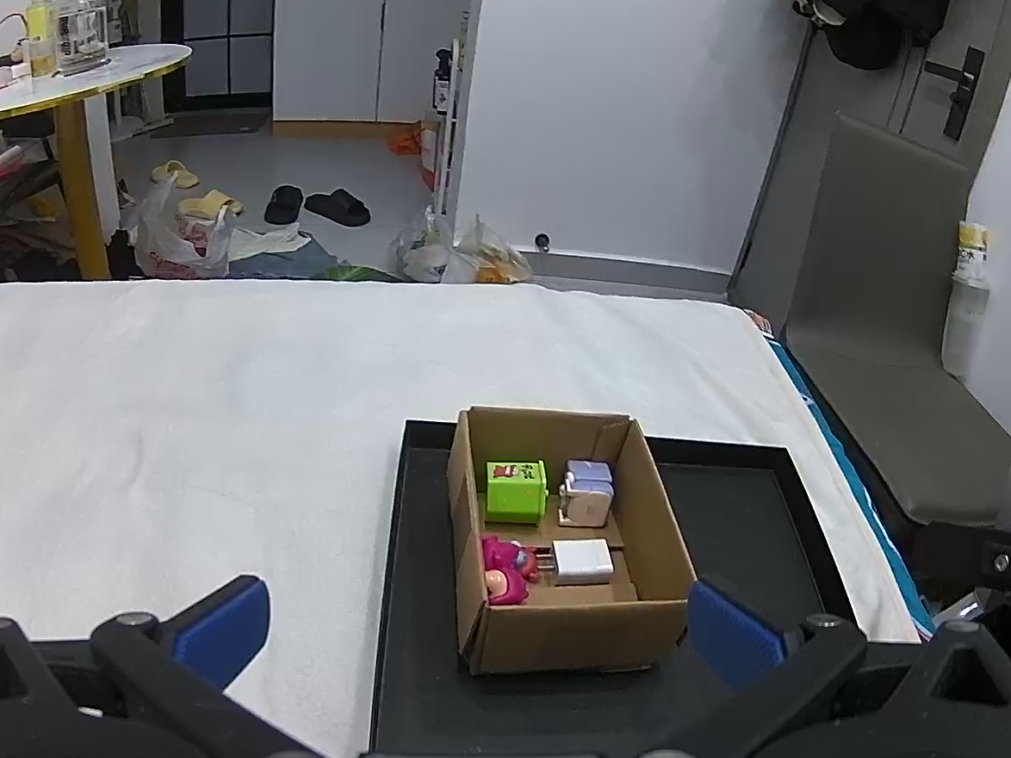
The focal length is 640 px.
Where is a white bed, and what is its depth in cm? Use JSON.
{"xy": [100, 413], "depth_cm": 60.2}
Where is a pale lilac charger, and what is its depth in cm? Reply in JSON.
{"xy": [583, 562], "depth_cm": 50.7}
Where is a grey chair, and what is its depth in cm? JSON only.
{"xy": [884, 336], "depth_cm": 97.2}
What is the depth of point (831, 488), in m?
0.629
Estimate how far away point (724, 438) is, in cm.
68.7
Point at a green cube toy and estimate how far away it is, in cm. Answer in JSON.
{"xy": [514, 491], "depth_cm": 52.0}
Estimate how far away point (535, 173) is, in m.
1.653
